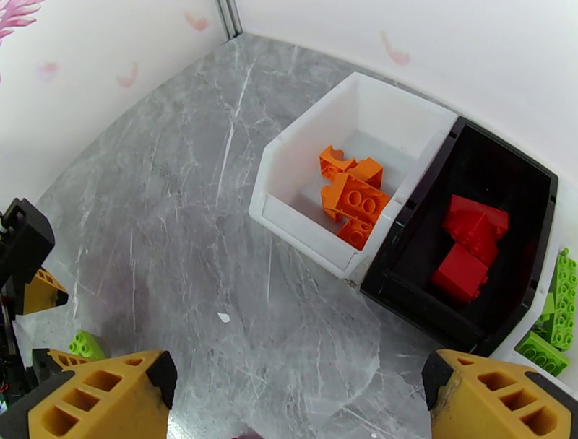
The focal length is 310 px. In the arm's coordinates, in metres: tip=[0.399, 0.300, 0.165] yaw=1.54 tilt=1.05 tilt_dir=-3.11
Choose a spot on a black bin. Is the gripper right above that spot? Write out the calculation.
Black bin: at (506, 157)
Spot straight below the gripper: (321, 384)
Gap right in the picture ~ 0.186 m
Gap up in the picture ~ 0.163 m
Picture right, in the arm's axes = (cos(yaw), sin(yaw)) = (cos(1.54), sin(1.54)) = (0.031, 1.000)
Picture up, in the arm's axes = (-sin(yaw), cos(yaw)) = (-1.000, 0.031)
Move = gap right * picture right + gap up * picture up = 0.186 * (0.031, 1.000) + 0.163 * (-1.000, 0.031) = (-0.157, 0.191) m
Target = tip + move = (0.399, 0.300) + (-0.157, 0.191) = (0.242, 0.491) m
Length of the move = sqrt((-0.157)**2 + 0.191**2) = 0.247 m
Lined up (within 0.02 m)? 0.247 >= 0.02, so no
